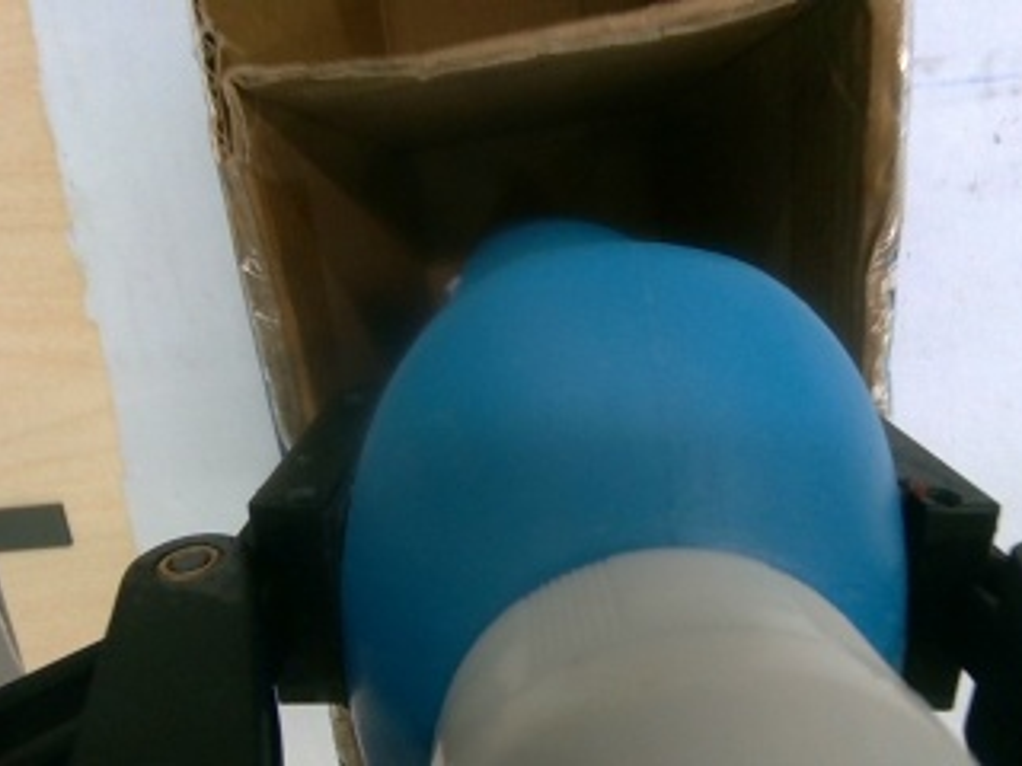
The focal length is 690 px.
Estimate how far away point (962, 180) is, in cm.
26.3
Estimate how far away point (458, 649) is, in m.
0.066
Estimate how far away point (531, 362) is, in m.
0.073
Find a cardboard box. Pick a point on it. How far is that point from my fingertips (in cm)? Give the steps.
Where the fingertips would meet: at (583, 424), depth ≈ 11.2 cm
Cardboard box: at (688, 119), depth ≈ 20.7 cm
Ahead = object depth - fingertip depth = 20.7 - 11.2 = 9.5 cm
Right of the fingertips ≈ 4.1 cm
Down from the fingertips ≈ -8.6 cm
Straight-line distance = √(ahead² + right² + down²) = √(9.5² + 4.1² + (-8.6)²) = 13.5 cm
